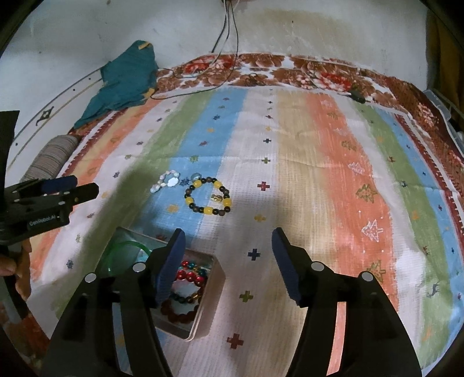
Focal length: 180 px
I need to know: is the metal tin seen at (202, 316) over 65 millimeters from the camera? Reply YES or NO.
YES

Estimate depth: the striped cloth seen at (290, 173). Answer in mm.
It's about 295 millimeters away.

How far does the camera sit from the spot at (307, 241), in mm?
The depth is 220 millimeters.

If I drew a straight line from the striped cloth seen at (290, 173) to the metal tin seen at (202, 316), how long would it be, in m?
Around 0.252 meters.

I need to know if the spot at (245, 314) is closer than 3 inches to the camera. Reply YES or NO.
NO

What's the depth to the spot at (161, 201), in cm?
It's roughly 29.5 centimeters from the lens.

